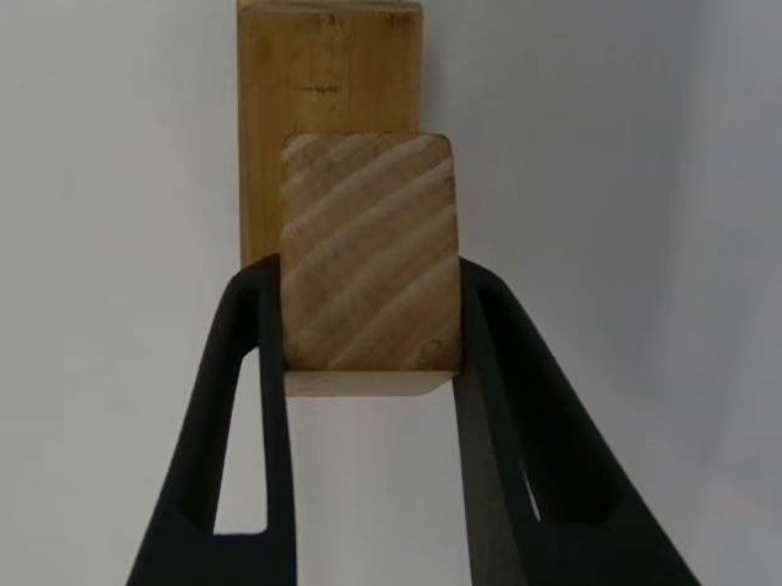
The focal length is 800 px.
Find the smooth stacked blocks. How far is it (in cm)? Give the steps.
Pixel: (326, 74)
Edge pixels: (238, 122), (418, 122)
Apparent size = 418 - 238 = 180 px
True size ≈ 3.0 cm
Depth = focal length * true size / apparent size = 800 * 3.0 / 180 = 13.3 cm
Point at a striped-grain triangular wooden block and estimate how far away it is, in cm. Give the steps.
Pixel: (370, 252)
Edge pixels: (367, 132), (369, 377)
Apparent size = sqrt((369 - 367)^2 + (377 - 132)^2) = 245 px
True size ≈ 3.4 cm
Depth = focal length * true size / apparent size = 800 * 3.4 / 245 = 11.1 cm
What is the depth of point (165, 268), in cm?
19.5
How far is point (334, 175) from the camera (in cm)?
11.1
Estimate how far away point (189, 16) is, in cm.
16.7
